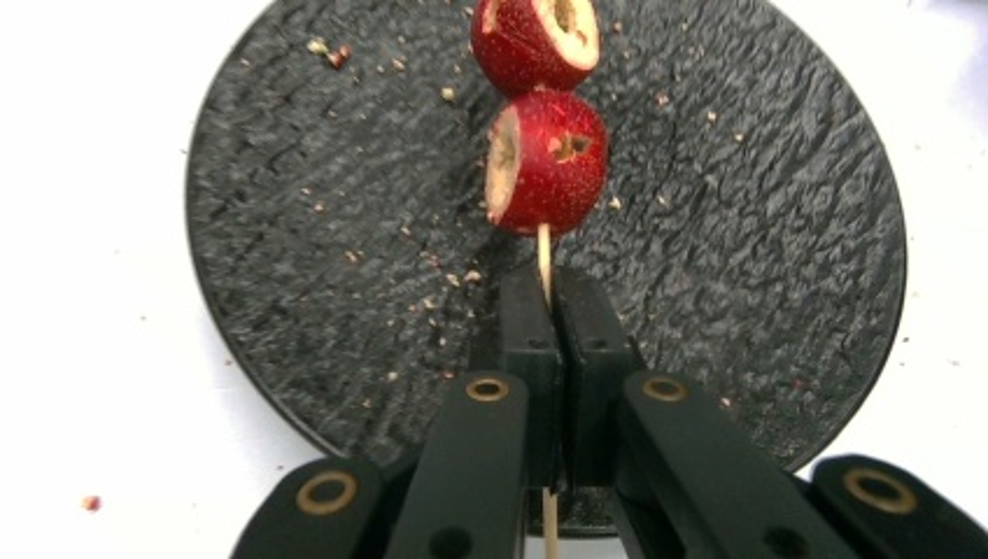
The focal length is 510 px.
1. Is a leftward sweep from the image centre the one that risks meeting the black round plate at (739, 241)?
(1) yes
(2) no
2
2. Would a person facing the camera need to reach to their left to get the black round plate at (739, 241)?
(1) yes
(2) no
1
